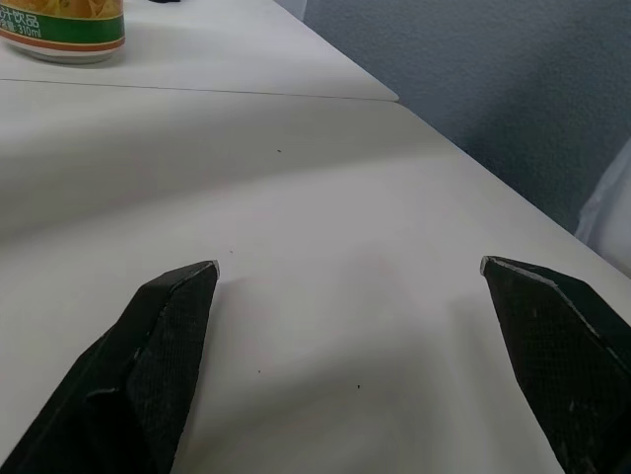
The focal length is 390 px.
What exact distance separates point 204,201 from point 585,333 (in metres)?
0.13

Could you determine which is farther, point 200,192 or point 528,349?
point 200,192

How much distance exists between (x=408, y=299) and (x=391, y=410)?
0.135 feet

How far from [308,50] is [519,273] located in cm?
36.0

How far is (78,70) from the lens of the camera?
22.5cm

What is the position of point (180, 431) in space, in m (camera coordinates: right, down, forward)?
(-0.025, 0.037, 0.074)

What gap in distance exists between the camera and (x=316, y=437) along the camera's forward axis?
0.301ft

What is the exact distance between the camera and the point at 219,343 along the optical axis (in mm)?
104

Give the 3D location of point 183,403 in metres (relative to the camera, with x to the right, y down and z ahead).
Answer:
(-0.025, 0.032, 0.075)

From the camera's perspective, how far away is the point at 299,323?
11.6cm

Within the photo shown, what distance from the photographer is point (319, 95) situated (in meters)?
0.29

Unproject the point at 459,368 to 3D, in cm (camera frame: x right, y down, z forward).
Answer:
(4.4, 3.9, 11.4)

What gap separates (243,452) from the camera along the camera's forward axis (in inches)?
3.34

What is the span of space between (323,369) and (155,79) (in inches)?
8.37

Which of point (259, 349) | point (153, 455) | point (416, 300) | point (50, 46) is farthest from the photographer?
point (50, 46)

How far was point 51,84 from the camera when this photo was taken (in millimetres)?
206

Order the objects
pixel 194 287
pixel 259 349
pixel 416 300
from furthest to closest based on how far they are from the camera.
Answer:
pixel 416 300 > pixel 259 349 > pixel 194 287

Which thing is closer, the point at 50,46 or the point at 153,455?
the point at 153,455

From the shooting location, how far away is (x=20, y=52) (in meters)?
0.22

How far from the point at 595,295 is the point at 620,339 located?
11 mm

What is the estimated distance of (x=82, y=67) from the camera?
229mm

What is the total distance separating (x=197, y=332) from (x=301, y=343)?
0.04m

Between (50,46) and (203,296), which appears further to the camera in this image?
(50,46)
